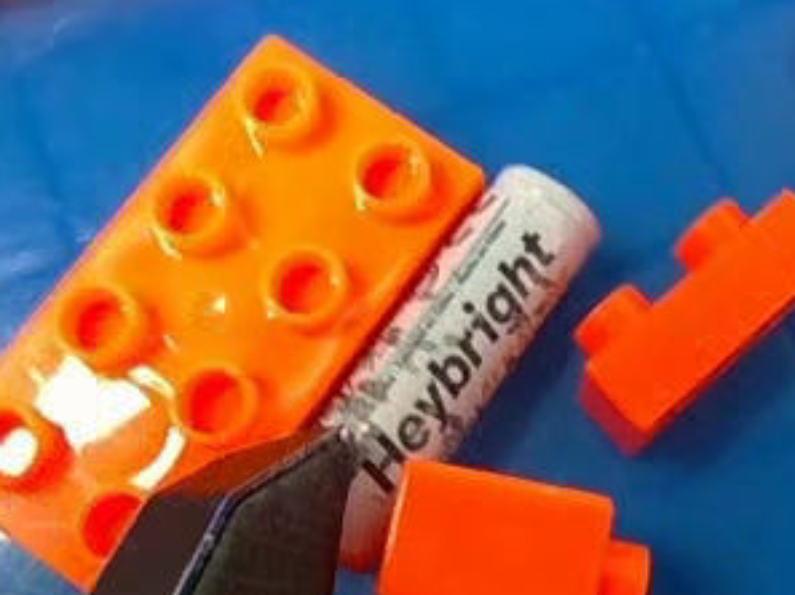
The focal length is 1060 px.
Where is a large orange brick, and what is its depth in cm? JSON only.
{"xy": [207, 314], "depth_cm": 10.6}
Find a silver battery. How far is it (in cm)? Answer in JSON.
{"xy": [461, 331], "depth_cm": 10.7}
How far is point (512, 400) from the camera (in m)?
0.118
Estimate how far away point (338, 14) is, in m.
0.128
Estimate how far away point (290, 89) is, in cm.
11.3
